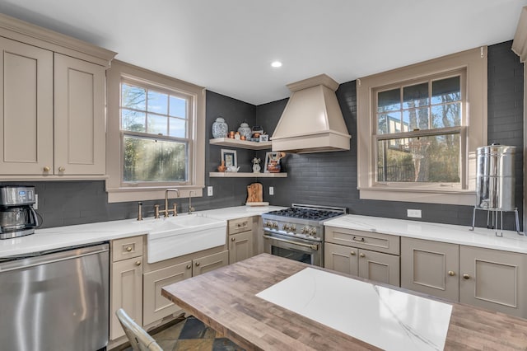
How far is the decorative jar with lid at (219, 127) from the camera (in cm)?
352.5
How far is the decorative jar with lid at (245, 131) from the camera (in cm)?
385.0
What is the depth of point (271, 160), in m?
4.07
